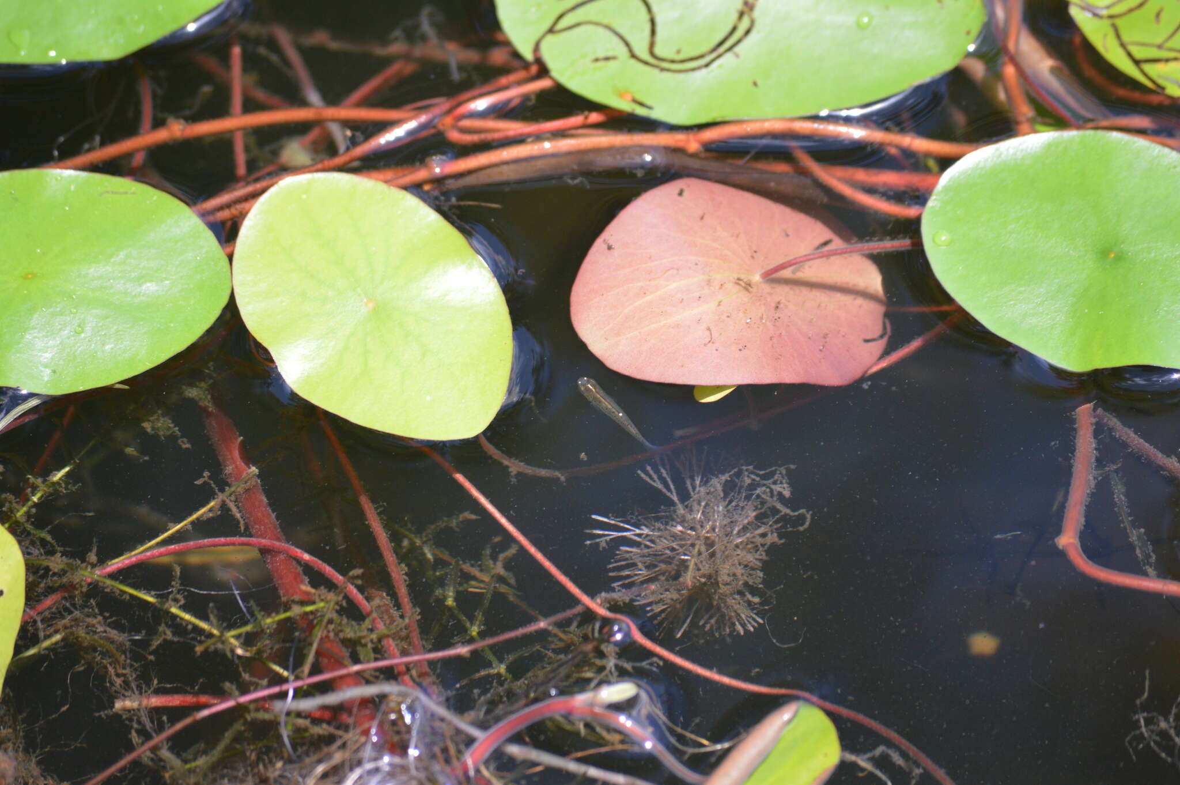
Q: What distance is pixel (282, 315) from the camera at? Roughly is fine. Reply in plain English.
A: The camera depth at pixel (282, 315) is 16 centimetres.
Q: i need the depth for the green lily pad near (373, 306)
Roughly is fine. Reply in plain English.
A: The distance between the lens and the green lily pad near (373, 306) is 16 centimetres.
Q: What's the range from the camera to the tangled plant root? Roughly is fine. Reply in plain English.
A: Judging by eye, the tangled plant root is 17 centimetres from the camera.
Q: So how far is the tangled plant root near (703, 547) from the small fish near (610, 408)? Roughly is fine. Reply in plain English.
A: The real-world distance between the tangled plant root near (703, 547) and the small fish near (610, 408) is approximately 4 centimetres.
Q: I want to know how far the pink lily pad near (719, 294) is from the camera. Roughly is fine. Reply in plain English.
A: Judging by eye, the pink lily pad near (719, 294) is 17 centimetres from the camera.
